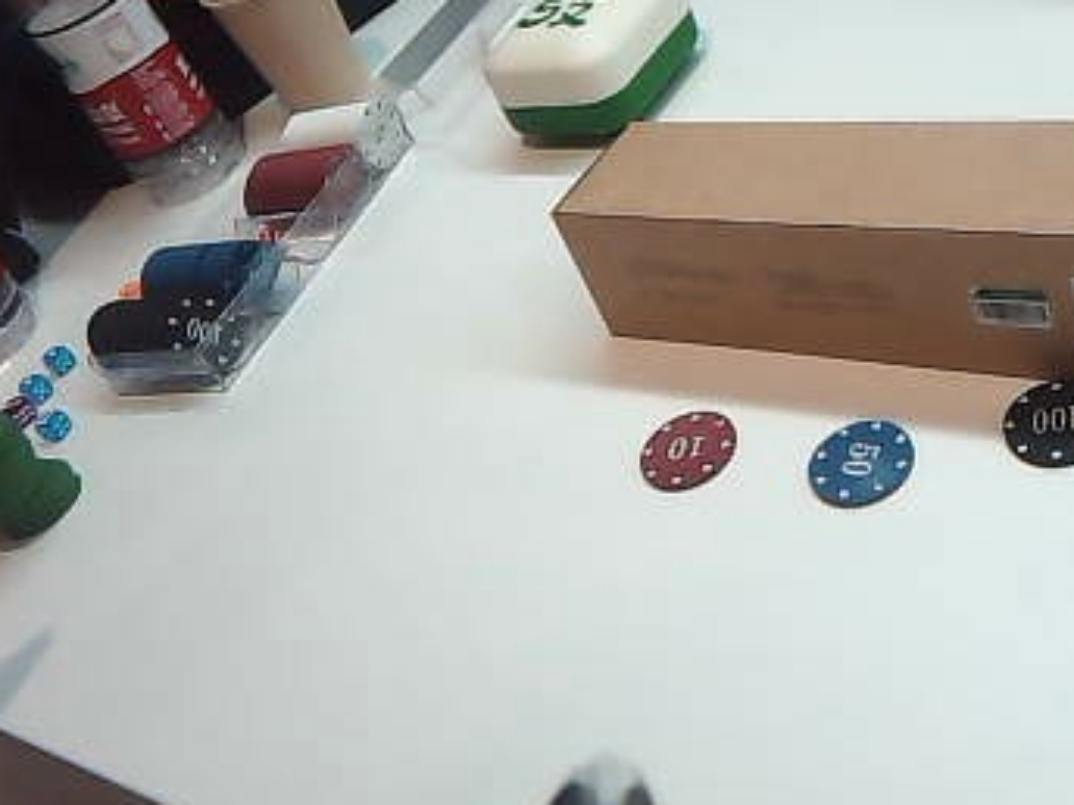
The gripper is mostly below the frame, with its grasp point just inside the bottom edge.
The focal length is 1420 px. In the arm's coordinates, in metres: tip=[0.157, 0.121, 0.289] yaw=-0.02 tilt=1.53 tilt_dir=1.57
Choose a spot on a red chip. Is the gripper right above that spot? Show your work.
Red chip: at (691, 450)
Where the gripper would land: below the image
Offset right in the image ≈ -0.112 m
Offset up in the image ≈ 0.339 m
Image right, in the arm's axes = (cos(yaw), sin(yaw)) = (cos(-0.02), sin(-0.02)) = (1.000, -0.020)
Image up, in the arm's axes = (-sin(yaw), cos(yaw)) = (0.020, 1.000)
Move = offset right * image right + offset up * image up = -0.112 * (1.000, -0.020) + 0.339 * (0.020, 1.000) = (-0.105, 0.341) m
Target = tip + move = (0.157, 0.121) + (-0.105, 0.341) = (0.052, 0.462) m
Length of the move = sqrt((-0.105)^2 + 0.341^2) = 0.357 m
Lined up (within 0.02 m)? 0.357 >= 0.02, so no
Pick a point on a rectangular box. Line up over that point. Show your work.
Rectangular box: at (969, 251)
Where the gripper would land: below the image
Offset right in the image ≈ 0.011 m
Offset up in the image ≈ 0.337 m
Image right, in the arm's axes = (cos(yaw), sin(yaw)) = (cos(-0.02), sin(-0.02)) = (1.000, -0.020)
Image up, in the arm's axes = (-sin(yaw), cos(yaw)) = (0.020, 1.000)
Move = offset right * image right + offset up * image up = 0.011 * (1.000, -0.020) + 0.337 * (0.020, 1.000) = (0.018, 0.337) m
Target = tip + move = (0.157, 0.121) + (0.018, 0.337) = (0.175, 0.458) m
Length of the move = sqrt(0.018^2 + 0.337^2) = 0.337 m
Lined up before moving (within 0.02 m)? 0.337 >= 0.02, so no
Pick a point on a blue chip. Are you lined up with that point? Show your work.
Blue chip: at (866, 463)
Where the gripper would land: below the image
Offset right in the image ≈ -0.044 m
Offset up in the image ≈ 0.309 m
Image right, in the arm's axes = (cos(yaw), sin(yaw)) = (cos(-0.02), sin(-0.02)) = (1.000, -0.020)
Image up, in the arm's axes = (-sin(yaw), cos(yaw)) = (0.020, 1.000)
Move = offset right * image right + offset up * image up = -0.044 * (1.000, -0.020) + 0.309 * (0.020, 1.000) = (-0.038, 0.310) m
Target = tip + move = (0.157, 0.121) + (-0.038, 0.310) = (0.119, 0.431) m
Length of the move = sqrt((-0.038)^2 + 0.310^2) = 0.312 m
Lined up (within 0.02 m)? 0.312 >= 0.02, so no
